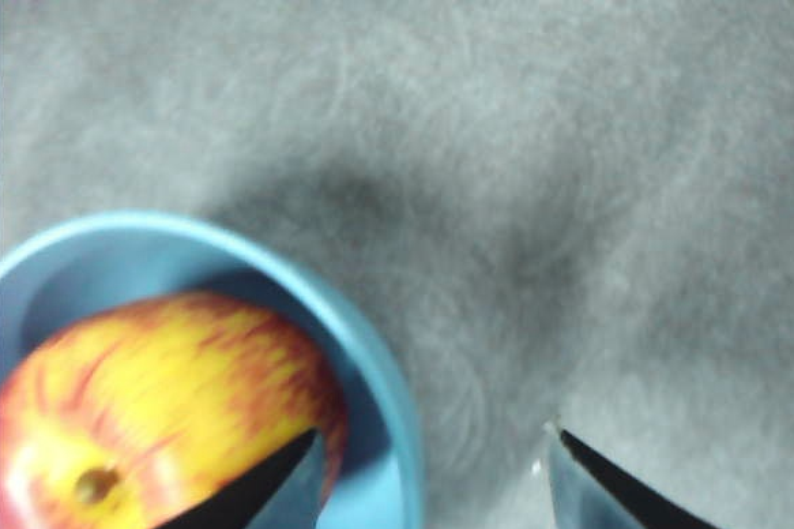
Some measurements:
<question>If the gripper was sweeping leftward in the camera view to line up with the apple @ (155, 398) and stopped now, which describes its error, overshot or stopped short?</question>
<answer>stopped short</answer>
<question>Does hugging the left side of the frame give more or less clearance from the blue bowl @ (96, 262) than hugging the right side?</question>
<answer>less</answer>
